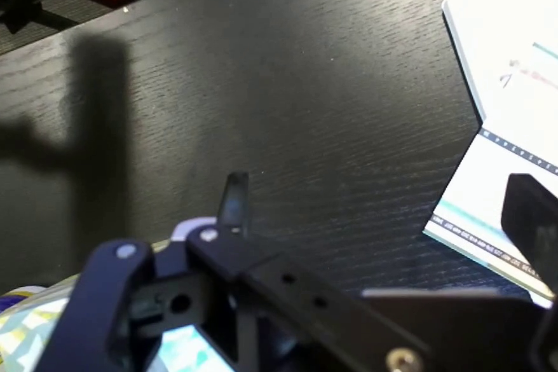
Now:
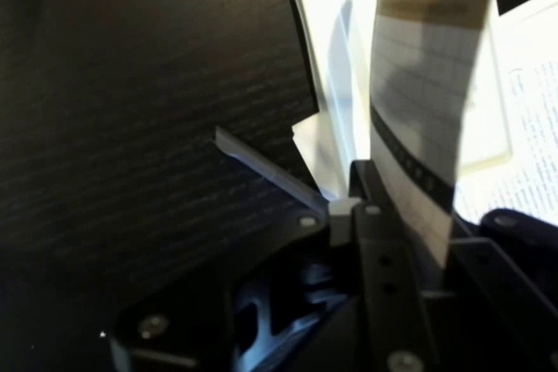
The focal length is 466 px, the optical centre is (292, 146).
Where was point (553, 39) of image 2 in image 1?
out of view
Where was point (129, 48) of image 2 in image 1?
[404, 139]
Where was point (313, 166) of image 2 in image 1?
hidden
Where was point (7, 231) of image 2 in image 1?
[315, 239]
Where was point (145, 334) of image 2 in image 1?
on the gripper
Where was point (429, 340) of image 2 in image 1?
on the gripper
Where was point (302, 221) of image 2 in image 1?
on the gripper
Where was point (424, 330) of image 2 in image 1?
on the gripper
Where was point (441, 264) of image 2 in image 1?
on the gripper
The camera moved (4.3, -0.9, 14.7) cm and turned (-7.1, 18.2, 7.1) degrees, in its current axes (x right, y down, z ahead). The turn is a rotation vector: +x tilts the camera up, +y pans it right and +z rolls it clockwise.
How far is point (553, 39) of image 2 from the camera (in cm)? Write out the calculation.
Same point in image 1: out of view, so can't triangulate
Depth by eye ≈ 25.1 cm
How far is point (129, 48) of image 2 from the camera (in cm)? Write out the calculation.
Same point in image 1: (404, 139)
Lens distortion: small
With the camera's turn undone = (404, 139) rotated by (7.1, -18.2, -7.1) degrees = (249, 77)
Shift in x = 249 − 129 = 120 px
Pixels from centre = 249 − 292 = -43 px
Depth = (focal length × move right − pixels from centre × move ahead) ÷ shift = (466 × 4.3 − (-43) × 14.7) ÷ 120 = (2003.8 − (-632.1)) ÷ 120 = 2635.9 ÷ 120 = 22.0 cm
